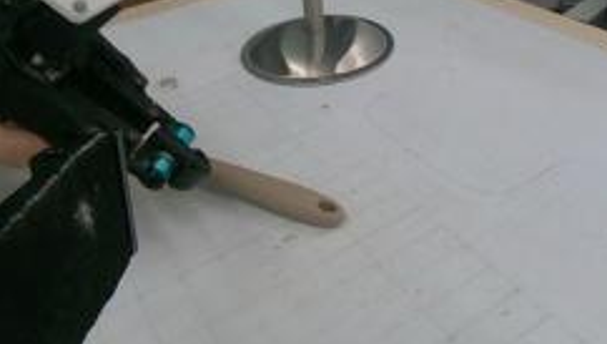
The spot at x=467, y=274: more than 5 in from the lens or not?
Yes.
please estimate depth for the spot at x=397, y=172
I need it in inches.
14.6
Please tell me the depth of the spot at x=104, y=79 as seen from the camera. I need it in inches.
12.0
